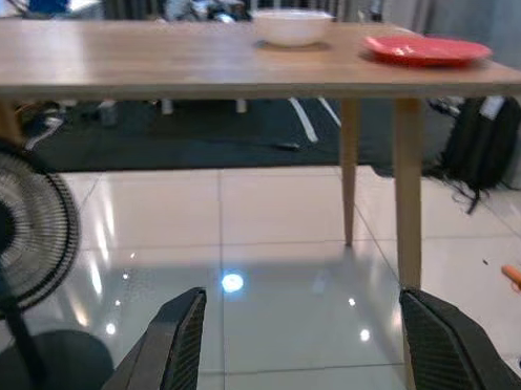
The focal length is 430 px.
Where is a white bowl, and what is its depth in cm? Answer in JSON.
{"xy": [290, 27], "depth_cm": 73.9}
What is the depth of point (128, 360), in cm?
8.0
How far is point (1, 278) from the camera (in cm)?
70.9
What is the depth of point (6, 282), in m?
0.71
